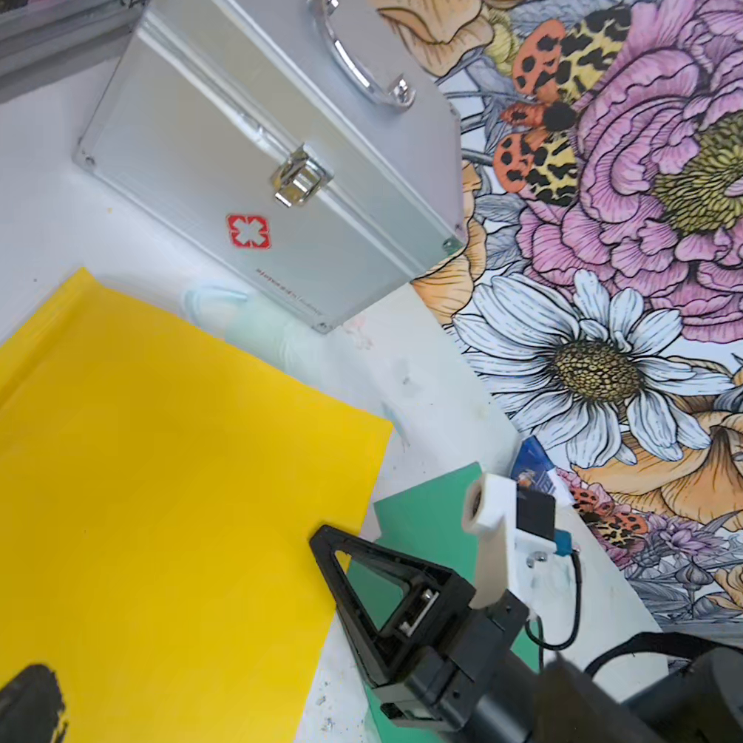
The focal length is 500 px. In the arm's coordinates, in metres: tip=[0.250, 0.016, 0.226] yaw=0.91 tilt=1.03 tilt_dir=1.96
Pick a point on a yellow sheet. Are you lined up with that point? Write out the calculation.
Yellow sheet: pixel (85, 523)
Where the gripper would land if it went straight down: (39, 651)
Gap right in the image ≈ 0.012 m
Gap up in the image ≈ 0.059 m
Image right, in the arm's axes = (cos(yaw), sin(yaw)) = (cos(0.91), sin(0.91)) = (0.614, 0.790)
Image up, in the arm's axes = (-sin(yaw), cos(yaw)) = (-0.790, 0.614)
Move = gap right · image right + gap up · image up = 0.012 · (0.614, 0.790) + 0.059 · (-0.790, 0.614) = (-0.039, 0.046) m
New position = tip + move = (0.250, 0.016) + (-0.039, 0.046) = (0.211, 0.062) m
Distance to move = √((-0.039)² + 0.046²) = 0.060 m
Lined up (within 0.02 m)? 0.060 ≥ 0.02, so no
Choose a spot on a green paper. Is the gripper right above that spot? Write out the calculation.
Green paper: pixel (420, 517)
Where the gripper would land if it went straight down: (39, 651)
Gap right in the image ≈ 0.341 m
Gap up in the image ≈ 0.104 m
Image right, in the arm's axes = (cos(yaw), sin(yaw)) = (cos(0.91), sin(0.91)) = (0.614, 0.790)
Image up, in the arm's axes = (-sin(yaw), cos(yaw)) = (-0.790, 0.614)
Move = gap right · image right + gap up · image up = 0.341 · (0.614, 0.790) + 0.104 · (-0.790, 0.614) = (0.127, 0.333) m
New position = tip + move = (0.250, 0.016) + (0.127, 0.333) = (0.377, 0.349) m
Distance to move = √(0.127² + 0.333²) = 0.356 m
Lined up (within 0.02 m)? 0.356 ≥ 0.02, so no
